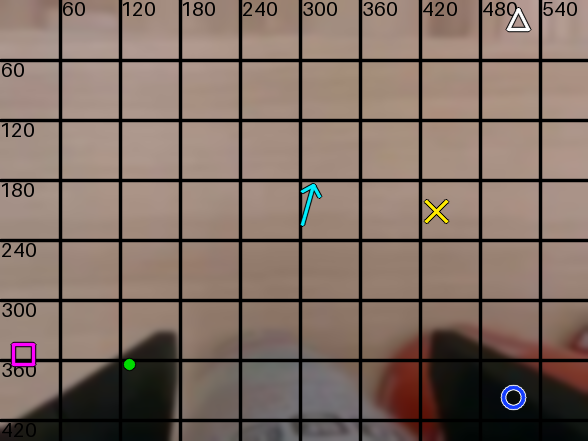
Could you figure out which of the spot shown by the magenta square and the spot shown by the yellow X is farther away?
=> the spot shown by the yellow X
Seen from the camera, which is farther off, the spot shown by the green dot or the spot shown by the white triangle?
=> the spot shown by the white triangle
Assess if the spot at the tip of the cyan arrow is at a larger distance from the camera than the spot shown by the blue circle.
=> yes
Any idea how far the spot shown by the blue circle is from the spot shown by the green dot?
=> 2.2 inches
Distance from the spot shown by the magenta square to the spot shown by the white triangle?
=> 14.8 inches
